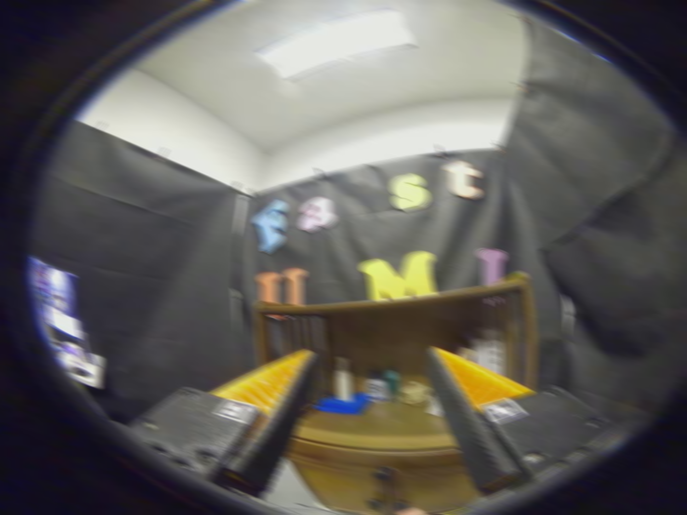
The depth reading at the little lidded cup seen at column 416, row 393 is 524 mm.
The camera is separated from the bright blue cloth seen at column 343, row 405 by 566 mm.
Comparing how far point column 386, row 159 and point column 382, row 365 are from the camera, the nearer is point column 382, row 365.
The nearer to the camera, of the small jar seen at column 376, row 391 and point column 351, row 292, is the small jar seen at column 376, row 391.
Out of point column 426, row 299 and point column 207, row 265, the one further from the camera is point column 207, row 265.
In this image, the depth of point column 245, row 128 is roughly 2210 mm.
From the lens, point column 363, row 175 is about 1378 mm away.
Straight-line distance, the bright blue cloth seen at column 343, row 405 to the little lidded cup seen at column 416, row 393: 227 mm.
